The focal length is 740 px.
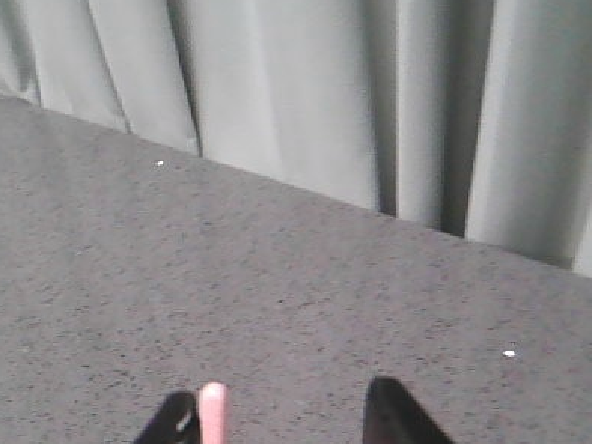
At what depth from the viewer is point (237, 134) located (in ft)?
2.262

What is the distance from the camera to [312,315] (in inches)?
20.92

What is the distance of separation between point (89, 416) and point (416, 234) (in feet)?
0.944

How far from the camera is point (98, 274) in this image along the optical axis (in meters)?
0.584

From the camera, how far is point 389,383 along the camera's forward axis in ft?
0.362

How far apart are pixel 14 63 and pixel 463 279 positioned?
560mm

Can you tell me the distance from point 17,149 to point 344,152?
355mm

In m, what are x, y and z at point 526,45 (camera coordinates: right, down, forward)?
(0.153, -0.117, 0.502)

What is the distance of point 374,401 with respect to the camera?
0.108m

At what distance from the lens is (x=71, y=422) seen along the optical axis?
46.4 centimetres

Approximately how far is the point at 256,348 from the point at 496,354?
6.26 inches

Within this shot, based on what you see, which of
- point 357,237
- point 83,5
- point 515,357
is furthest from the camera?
point 83,5

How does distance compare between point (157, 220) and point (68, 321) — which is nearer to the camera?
point (68, 321)

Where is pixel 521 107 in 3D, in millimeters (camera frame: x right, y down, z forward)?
(159, -80, 529)

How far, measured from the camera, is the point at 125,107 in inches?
29.23

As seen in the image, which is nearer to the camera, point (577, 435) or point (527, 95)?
point (577, 435)

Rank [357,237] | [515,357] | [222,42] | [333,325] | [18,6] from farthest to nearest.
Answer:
[18,6]
[222,42]
[357,237]
[333,325]
[515,357]

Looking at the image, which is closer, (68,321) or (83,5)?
(68,321)

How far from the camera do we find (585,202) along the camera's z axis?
551 millimetres

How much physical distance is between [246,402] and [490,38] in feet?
0.989

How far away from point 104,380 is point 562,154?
36.4cm

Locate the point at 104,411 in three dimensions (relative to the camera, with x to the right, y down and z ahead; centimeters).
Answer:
(-12.2, 12.1, 46.9)

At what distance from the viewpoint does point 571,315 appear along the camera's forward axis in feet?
1.691
